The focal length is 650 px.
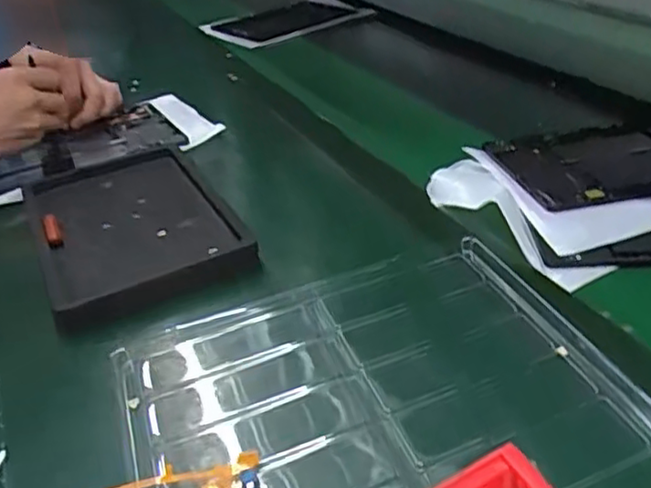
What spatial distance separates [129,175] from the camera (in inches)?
27.47

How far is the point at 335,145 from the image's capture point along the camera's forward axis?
0.921 meters

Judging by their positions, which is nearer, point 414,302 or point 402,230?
point 414,302

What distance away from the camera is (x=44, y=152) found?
2.666 ft

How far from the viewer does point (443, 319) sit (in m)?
0.438

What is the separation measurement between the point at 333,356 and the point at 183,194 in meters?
0.283

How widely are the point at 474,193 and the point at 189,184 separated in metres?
0.275

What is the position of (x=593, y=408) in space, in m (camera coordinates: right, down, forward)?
(0.153, 0.094, 0.360)

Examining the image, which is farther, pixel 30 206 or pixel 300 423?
pixel 30 206

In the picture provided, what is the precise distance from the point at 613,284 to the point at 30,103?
2.118 feet

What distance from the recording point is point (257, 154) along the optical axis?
1.047m

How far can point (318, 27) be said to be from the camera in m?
1.293

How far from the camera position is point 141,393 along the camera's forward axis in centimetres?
42.5

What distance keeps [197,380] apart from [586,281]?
0.959 feet

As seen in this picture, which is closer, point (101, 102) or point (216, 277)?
point (216, 277)

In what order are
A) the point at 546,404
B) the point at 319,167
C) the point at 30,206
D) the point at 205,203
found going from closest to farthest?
the point at 546,404
the point at 205,203
the point at 30,206
the point at 319,167

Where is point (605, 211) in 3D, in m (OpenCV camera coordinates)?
(0.242, -0.028, 0.540)

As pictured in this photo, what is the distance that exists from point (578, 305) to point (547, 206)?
0.384 feet

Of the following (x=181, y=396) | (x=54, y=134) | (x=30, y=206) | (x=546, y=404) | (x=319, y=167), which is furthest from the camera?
(x=319, y=167)

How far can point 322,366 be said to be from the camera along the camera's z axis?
41.6 cm

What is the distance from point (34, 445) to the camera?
1.328 ft

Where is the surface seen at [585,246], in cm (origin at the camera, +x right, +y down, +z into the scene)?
(20.8, 0.2, 50.2)

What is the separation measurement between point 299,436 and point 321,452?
0.058ft
